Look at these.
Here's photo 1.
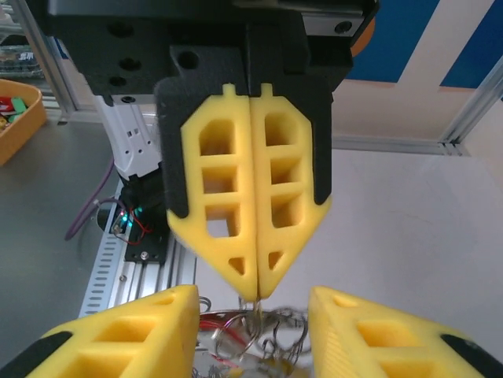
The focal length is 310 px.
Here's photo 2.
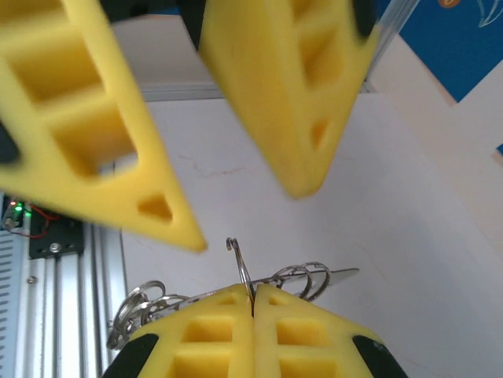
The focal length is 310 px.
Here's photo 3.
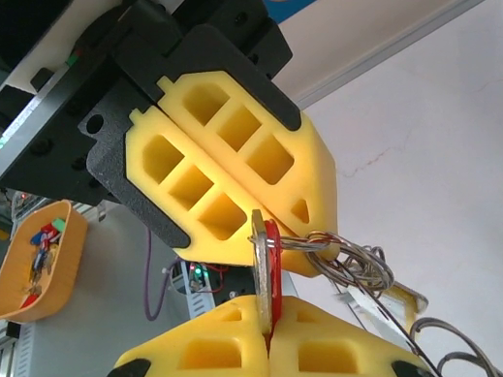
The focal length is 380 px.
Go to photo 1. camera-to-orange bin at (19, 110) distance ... 703 mm
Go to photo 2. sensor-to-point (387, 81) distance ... 833 mm
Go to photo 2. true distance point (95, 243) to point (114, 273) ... 58 mm
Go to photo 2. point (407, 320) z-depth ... 507 mm
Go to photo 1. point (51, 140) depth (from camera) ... 686 mm
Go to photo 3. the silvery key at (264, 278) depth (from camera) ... 73 mm
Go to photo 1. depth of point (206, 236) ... 86 mm
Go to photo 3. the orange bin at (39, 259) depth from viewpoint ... 845 mm
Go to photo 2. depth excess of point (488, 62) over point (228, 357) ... 536 mm
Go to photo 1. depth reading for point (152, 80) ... 110 mm
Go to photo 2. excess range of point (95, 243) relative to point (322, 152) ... 403 mm
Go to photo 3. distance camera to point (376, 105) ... 669 mm
